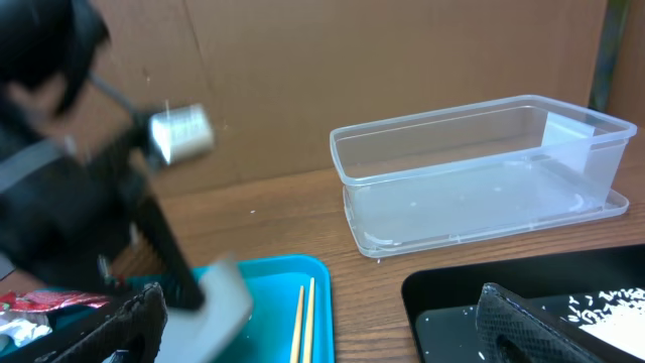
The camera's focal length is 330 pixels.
Does point (352, 314) appear deeper in the image than point (437, 215)? True or false?

false

Tell me: point (450, 340) or point (456, 165), which is nearer the camera? Use a full sentence.

Of point (450, 340) and point (456, 165), the shallower in depth is point (450, 340).

How far is point (538, 166) from me, looking through this camera (inches)? Use a full sentence.

Measured from the camera, point (538, 166) is 13.5 inches away.

How distant is point (352, 314) from point (450, 340) (inches)? Tell me briefly.

Straight-line distance, point (450, 340) to point (352, 314): 3.5 inches.

